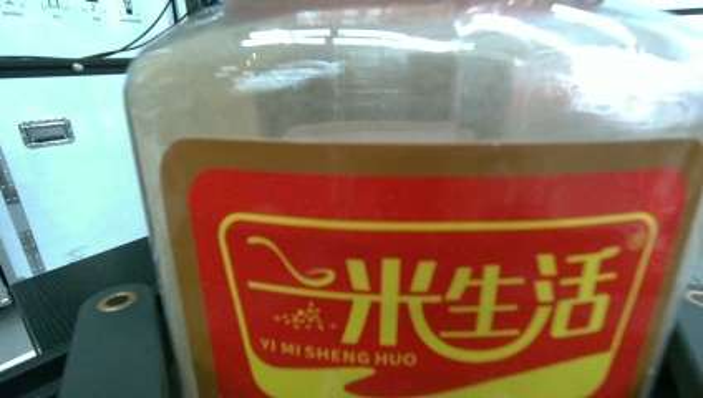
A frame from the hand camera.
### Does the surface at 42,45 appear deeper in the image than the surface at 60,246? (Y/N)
N

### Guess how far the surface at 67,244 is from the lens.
Roughly 1.57 m.

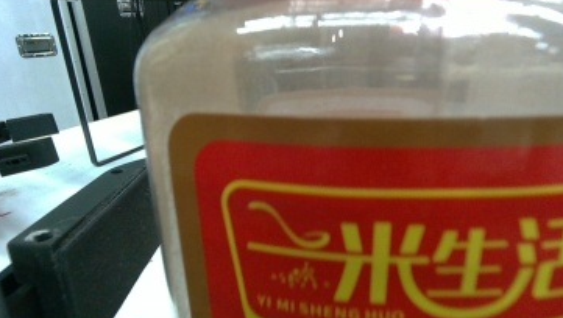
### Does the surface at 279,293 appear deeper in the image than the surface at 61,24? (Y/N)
N

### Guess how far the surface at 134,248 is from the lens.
Roughly 0.08 m.

